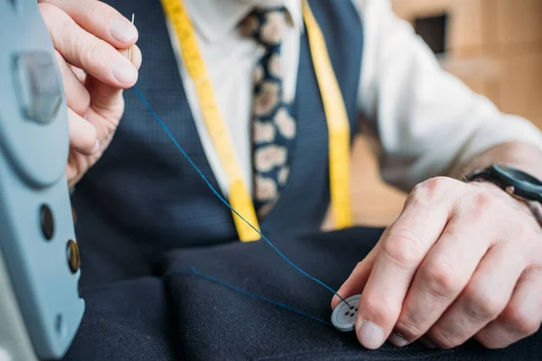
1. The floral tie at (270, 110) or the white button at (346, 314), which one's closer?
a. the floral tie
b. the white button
b
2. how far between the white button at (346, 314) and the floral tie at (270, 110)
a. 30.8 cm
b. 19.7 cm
a
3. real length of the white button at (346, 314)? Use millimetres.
20 mm
